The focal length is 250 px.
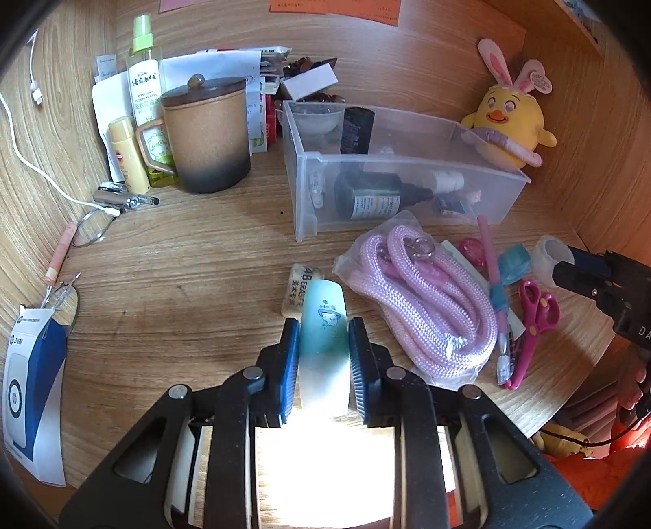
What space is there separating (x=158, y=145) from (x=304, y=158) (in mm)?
193

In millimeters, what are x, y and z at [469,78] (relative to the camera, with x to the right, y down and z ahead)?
(293, -377, 340)

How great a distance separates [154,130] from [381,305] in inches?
10.93

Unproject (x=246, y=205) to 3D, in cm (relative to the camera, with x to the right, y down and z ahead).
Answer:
(-7.8, -5.7, 23.3)

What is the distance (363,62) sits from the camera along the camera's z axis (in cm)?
31.7

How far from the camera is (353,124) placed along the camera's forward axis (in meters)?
0.186

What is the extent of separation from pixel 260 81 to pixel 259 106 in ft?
0.116

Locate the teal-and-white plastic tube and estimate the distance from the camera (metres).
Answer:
[324, 346], 0.109 metres

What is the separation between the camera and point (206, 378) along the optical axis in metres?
0.127

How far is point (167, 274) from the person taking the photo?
0.172m

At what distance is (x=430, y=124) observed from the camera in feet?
0.964

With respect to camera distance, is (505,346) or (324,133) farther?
(324,133)

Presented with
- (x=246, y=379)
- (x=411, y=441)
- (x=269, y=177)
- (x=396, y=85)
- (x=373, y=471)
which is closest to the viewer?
(x=411, y=441)

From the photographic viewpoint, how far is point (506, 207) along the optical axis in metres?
0.232

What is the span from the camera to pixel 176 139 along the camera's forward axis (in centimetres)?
18.7

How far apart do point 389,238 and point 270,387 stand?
13.5 centimetres

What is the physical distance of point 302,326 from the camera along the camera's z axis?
0.119 metres
